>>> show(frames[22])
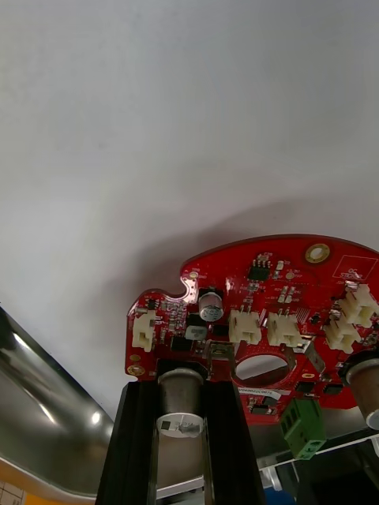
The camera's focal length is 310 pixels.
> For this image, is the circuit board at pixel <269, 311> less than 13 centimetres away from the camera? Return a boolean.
true
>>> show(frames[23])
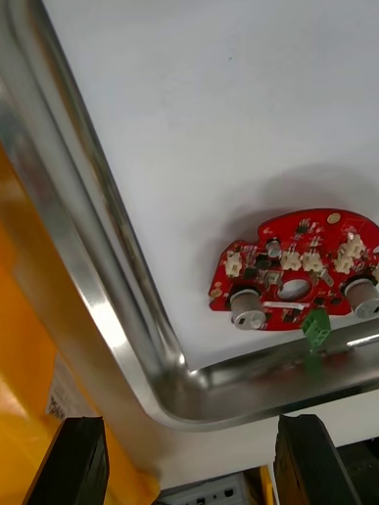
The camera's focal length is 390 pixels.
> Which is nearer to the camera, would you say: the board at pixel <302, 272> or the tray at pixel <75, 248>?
tray
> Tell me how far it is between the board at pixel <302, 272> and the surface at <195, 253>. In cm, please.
5.5
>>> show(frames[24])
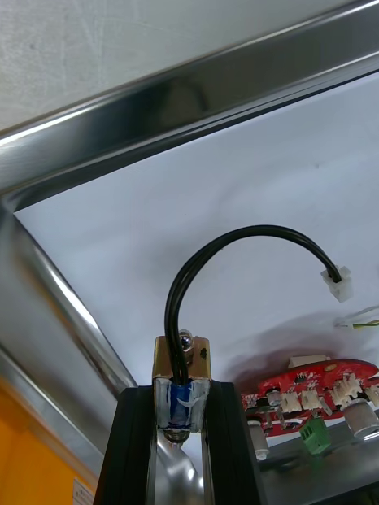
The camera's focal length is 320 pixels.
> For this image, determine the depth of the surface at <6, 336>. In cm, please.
9.8
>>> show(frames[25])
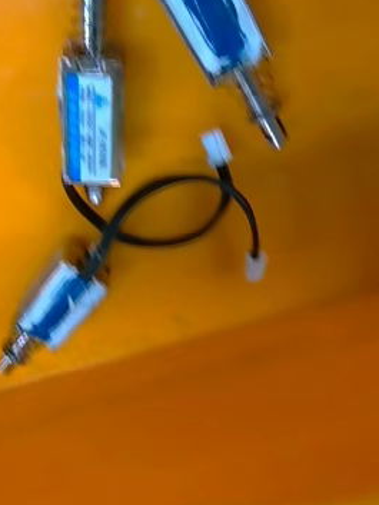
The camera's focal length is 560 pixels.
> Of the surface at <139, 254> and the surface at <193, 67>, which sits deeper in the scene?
surface at <139, 254>
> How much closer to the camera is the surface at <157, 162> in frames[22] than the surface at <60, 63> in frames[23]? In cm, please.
5.7
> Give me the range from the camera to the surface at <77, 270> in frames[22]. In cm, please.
9.7
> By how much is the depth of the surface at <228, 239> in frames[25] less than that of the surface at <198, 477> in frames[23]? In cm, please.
16.0
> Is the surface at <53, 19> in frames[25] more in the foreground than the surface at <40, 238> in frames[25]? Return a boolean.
true
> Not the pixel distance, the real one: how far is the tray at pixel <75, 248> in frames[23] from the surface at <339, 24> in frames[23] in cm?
13.3
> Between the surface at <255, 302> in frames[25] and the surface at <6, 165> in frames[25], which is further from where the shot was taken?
surface at <255, 302> in frames[25]
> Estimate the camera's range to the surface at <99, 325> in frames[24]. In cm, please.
13.4
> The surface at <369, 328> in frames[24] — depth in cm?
16.8
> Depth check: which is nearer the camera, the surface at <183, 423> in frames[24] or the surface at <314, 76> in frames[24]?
surface at <314, 76> in frames[24]
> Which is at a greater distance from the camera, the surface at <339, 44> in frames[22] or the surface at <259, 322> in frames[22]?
surface at <259, 322> in frames[22]
